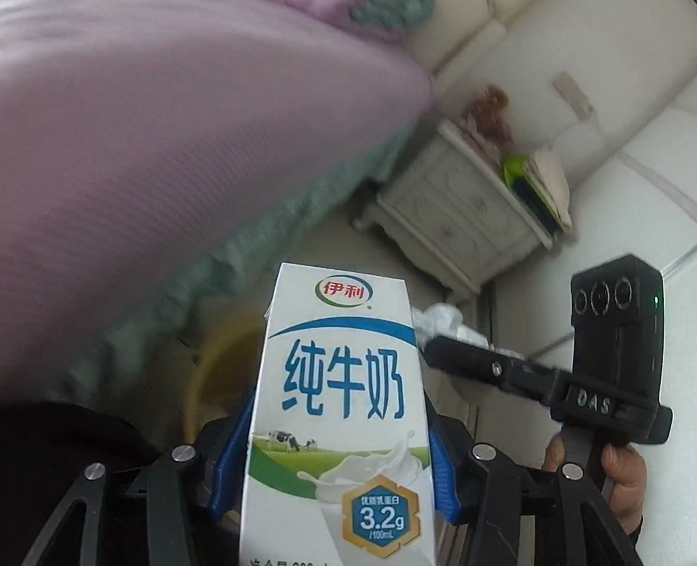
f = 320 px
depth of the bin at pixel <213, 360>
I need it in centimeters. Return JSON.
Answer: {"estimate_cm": 30.6}
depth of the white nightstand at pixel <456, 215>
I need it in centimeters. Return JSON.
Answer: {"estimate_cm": 94.2}
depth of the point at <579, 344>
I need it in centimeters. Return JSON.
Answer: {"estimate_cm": 18.5}
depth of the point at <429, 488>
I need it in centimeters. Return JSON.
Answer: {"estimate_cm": 7.1}
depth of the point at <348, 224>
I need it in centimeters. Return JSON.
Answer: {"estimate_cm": 107.4}
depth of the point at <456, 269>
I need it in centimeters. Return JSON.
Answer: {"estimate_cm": 104.8}
